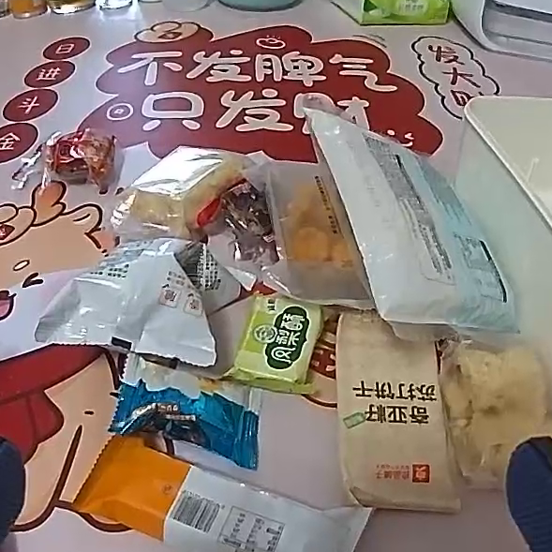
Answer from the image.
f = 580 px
Horizontal centring requires the blue packet at pixel 166,402 to move toward the right.
From the small green packet at pixel 280,335, the spot where the blue packet at pixel 166,402 is lies, in the camera's frame, 5.5 cm left, 2.7 cm down and 5.0 cm back.
